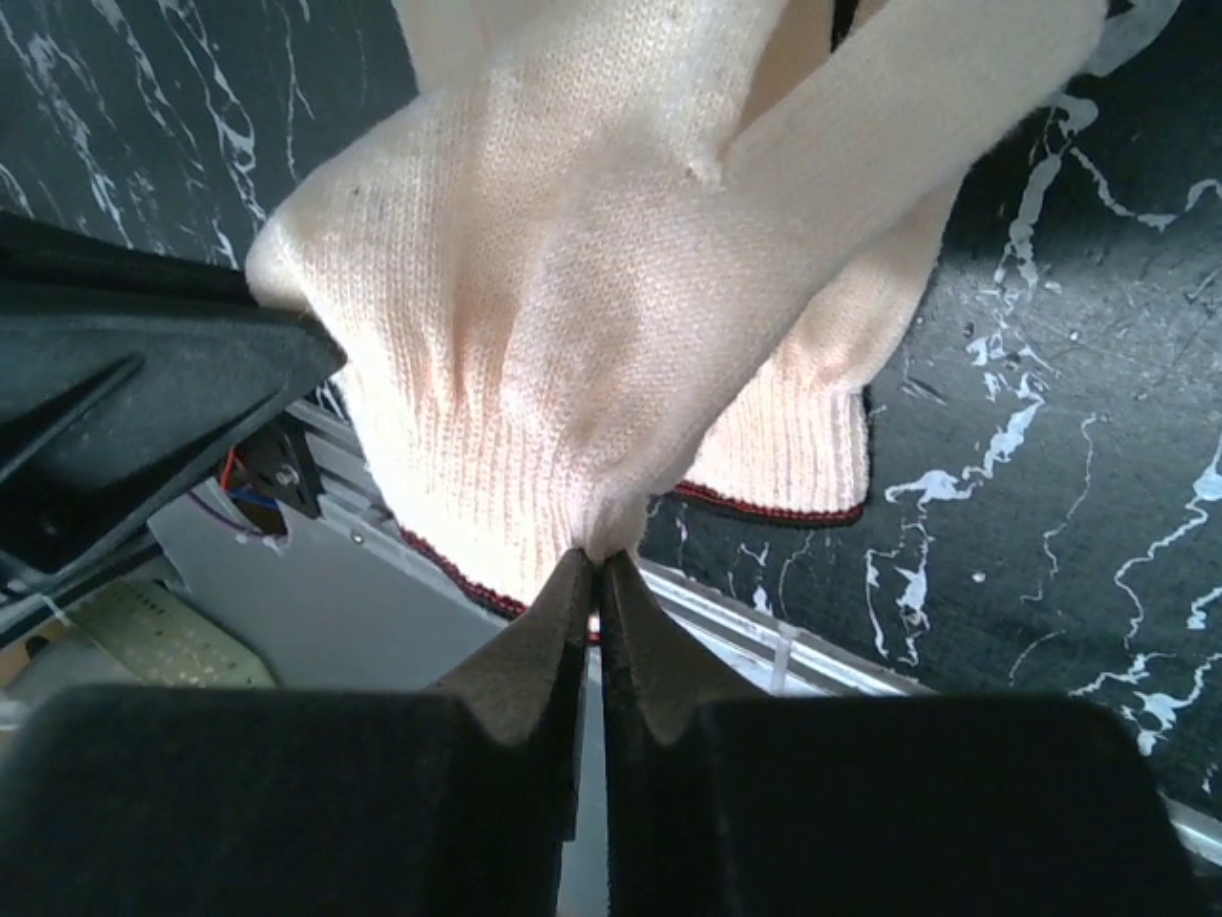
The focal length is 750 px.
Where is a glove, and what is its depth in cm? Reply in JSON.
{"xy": [554, 262], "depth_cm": 12.1}
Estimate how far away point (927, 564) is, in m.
0.21
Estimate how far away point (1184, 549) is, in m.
0.17
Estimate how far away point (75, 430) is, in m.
0.14
